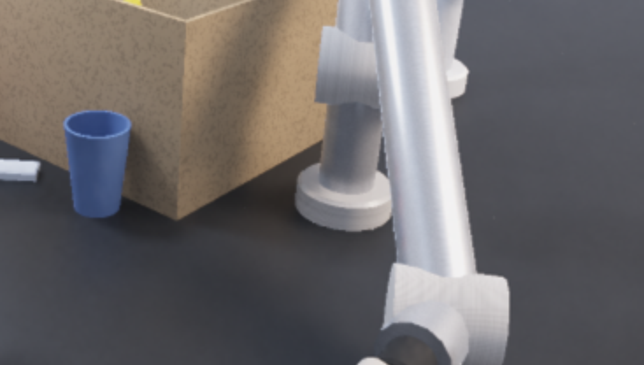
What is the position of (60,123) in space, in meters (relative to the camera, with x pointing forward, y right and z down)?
(1.094, -0.294, -0.066)

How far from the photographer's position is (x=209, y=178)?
1069 mm

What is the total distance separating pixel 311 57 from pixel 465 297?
1.531 ft

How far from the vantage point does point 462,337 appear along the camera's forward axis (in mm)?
768

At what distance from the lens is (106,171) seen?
3.280ft

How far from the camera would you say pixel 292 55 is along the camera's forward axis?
1131mm

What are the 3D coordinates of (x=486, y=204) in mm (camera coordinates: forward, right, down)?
(1153, 184, 24)

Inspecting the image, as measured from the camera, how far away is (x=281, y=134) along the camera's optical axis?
3.842 ft

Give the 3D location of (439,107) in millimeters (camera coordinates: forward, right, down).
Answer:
(871, 100, -64)

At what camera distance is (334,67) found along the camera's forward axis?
99.1 centimetres

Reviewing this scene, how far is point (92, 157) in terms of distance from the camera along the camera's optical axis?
3.235 ft

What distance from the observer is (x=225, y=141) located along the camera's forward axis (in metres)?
1.072

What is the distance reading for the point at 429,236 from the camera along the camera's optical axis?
81.6 cm
